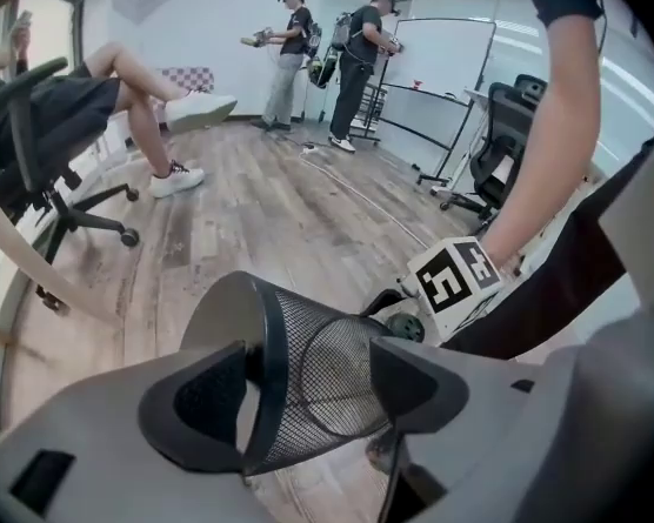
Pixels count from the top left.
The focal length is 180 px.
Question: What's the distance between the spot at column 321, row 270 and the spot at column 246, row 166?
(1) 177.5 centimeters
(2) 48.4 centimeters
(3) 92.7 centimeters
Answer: 3

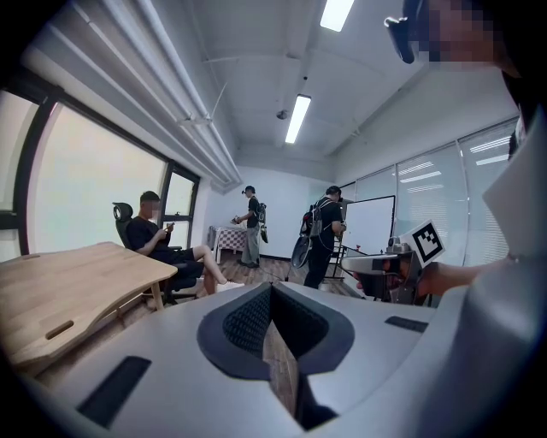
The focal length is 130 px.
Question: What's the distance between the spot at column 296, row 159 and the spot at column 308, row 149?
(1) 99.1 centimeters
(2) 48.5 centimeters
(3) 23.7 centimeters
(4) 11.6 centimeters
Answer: 2

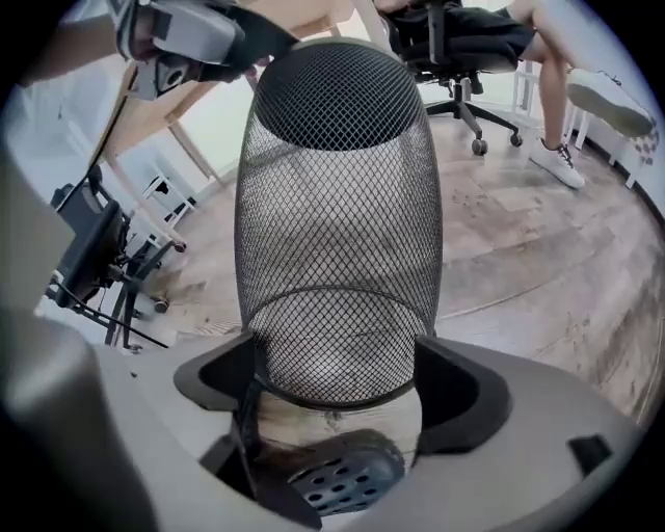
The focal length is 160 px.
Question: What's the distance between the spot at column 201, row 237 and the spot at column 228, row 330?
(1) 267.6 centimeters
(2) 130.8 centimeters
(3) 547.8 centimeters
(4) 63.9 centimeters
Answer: 4

